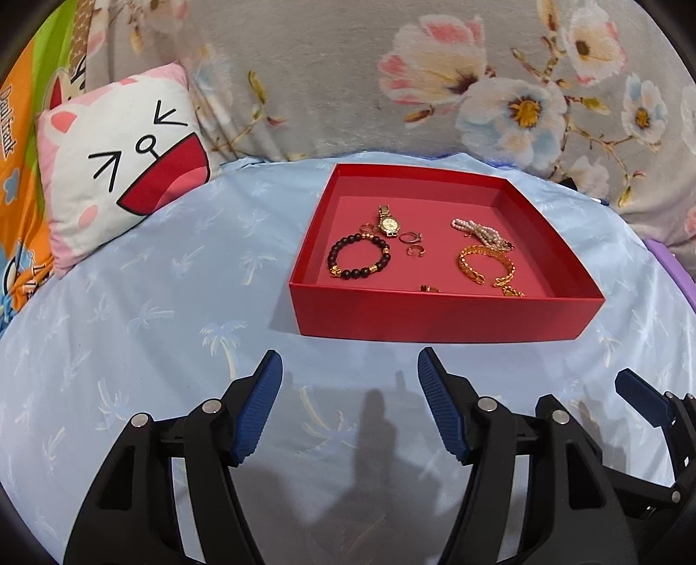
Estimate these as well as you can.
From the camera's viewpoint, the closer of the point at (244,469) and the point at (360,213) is the point at (244,469).
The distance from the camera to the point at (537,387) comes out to 14.4 cm.
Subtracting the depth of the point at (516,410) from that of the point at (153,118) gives 16.2 cm.
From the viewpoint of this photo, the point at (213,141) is 46.7 cm away.
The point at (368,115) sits 40.3 cm from the camera.
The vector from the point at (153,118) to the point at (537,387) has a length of 59.8 cm.
